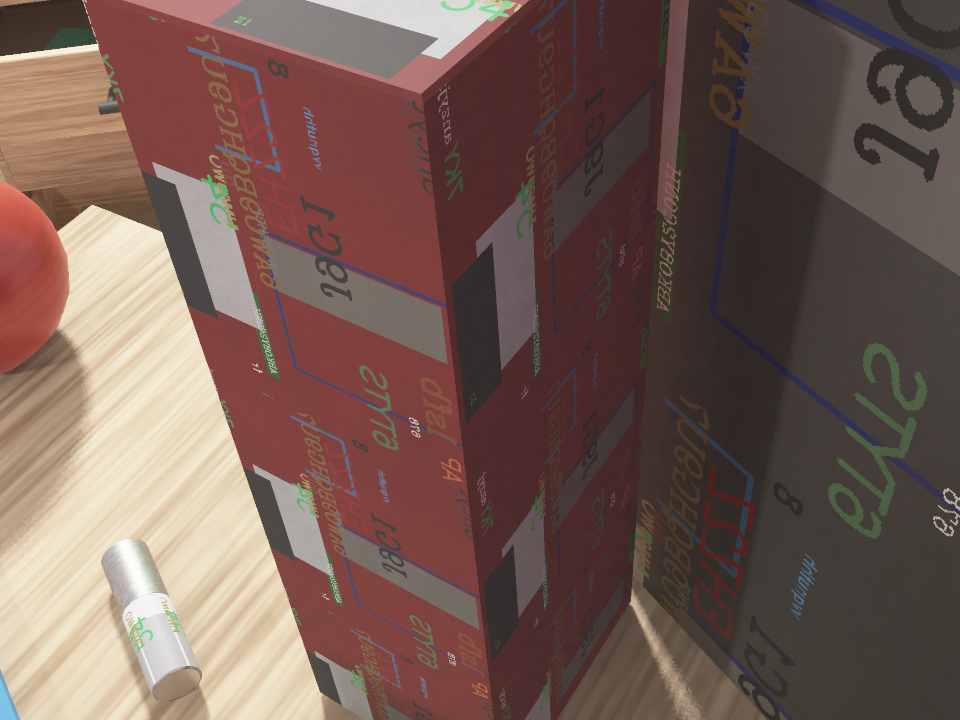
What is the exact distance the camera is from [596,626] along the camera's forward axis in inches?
11.85

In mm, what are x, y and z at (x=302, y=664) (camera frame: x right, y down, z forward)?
(-51, 87, 318)

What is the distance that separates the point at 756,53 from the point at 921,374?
0.060 meters

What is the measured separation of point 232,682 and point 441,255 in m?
0.204

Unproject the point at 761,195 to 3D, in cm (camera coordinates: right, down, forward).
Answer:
(5.1, -3.0, 20.1)

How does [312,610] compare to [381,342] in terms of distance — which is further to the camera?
[312,610]

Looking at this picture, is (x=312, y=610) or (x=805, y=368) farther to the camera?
(x=312, y=610)

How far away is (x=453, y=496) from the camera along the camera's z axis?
0.195 meters

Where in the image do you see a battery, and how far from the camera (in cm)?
(151, 620), 31.5 cm

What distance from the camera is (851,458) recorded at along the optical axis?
21.4 cm

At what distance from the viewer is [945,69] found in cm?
15.5

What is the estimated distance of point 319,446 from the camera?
8.34 inches

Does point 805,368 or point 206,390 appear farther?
point 206,390

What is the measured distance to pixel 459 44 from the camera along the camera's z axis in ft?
0.470

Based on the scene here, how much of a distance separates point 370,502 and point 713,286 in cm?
8.2

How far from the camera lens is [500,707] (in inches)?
9.96

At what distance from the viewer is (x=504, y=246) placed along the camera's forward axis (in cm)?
16.9

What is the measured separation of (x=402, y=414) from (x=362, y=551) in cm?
5.6
